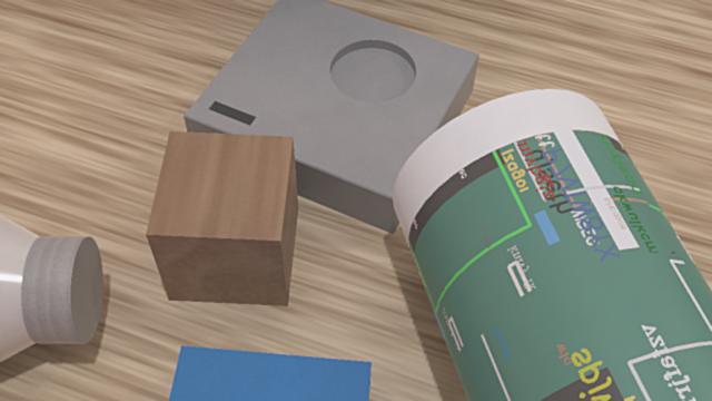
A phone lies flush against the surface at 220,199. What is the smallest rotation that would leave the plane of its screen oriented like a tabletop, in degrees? 0°
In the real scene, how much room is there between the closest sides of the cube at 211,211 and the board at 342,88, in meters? 0.005 meters
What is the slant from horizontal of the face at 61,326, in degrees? 72°
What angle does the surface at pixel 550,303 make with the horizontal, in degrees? 28°
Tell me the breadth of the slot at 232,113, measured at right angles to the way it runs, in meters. 0.004 meters
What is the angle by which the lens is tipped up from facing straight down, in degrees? 36°
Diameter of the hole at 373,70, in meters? 0.030 meters
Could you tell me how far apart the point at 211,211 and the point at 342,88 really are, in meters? 0.080 meters
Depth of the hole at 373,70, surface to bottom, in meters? 0.004 meters
